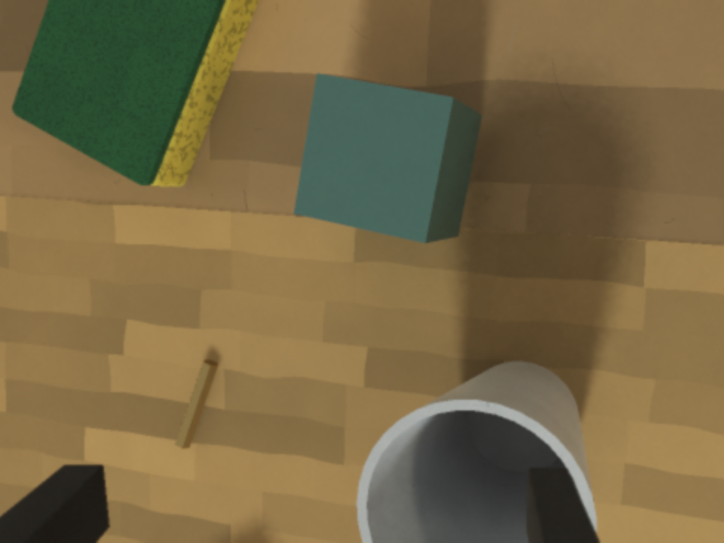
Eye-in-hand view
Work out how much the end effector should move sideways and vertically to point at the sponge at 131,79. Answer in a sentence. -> You point straight at the sponge at 131,79 after moving 106 mm left and 75 mm up.
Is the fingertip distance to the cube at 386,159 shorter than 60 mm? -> no
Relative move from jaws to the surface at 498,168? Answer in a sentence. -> In the end effector's own frame, reaching the surface at 498,168 takes a move of 40 mm right, 41 mm up and 179 mm forward.
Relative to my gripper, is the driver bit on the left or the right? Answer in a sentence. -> The side of the gripper that the driver bit is on is the left.
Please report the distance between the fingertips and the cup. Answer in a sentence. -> Right now, the cup is 173 mm from the gripper tips.
